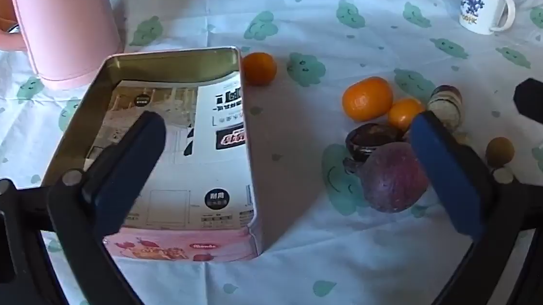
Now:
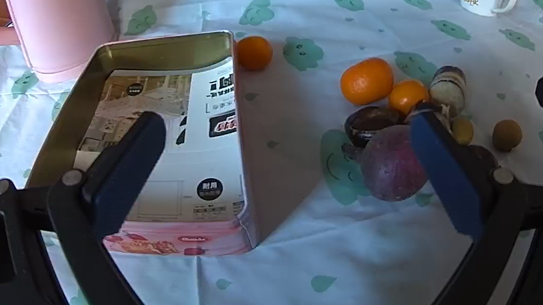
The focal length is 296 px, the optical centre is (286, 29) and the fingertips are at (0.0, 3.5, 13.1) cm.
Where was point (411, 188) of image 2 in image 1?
[407, 201]
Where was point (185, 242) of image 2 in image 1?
[195, 249]
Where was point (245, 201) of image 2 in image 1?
[254, 211]
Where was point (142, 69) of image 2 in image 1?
[149, 81]
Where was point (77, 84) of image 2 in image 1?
[86, 95]
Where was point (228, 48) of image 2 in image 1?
[234, 63]
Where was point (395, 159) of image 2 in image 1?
[393, 174]
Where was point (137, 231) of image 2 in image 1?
[149, 238]
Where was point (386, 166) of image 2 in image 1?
[385, 180]
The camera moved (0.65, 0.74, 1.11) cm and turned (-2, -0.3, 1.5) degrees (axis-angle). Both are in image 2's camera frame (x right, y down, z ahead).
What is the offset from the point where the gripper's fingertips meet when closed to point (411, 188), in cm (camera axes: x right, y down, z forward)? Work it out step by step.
Match in image 1: (407, 201)
Lens distortion: too large to triangulate
Depth by eye ≈ 14.3 cm
Right of the camera ≈ 7.3 cm
Down from the camera ≈ 9.3 cm
Offset = (right, down, depth) - fingertips = (7.3, 9.3, 14.3) - (0.0, 3.5, 13.1) = (7.3, 5.8, 1.2) cm
Between the fingers? no
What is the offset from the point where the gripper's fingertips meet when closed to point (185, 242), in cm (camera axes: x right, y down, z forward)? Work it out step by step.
Match in image 1: (195, 249)
Lens distortion: too large to triangulate
Depth by eye ≈ 12.2 cm
Right of the camera ≈ -5.4 cm
Down from the camera ≈ 11.5 cm
Offset = (right, down, depth) - fingertips = (-5.4, 11.5, 12.2) - (0.0, 3.5, 13.1) = (-5.4, 8.0, -0.9) cm
Between the fingers? no
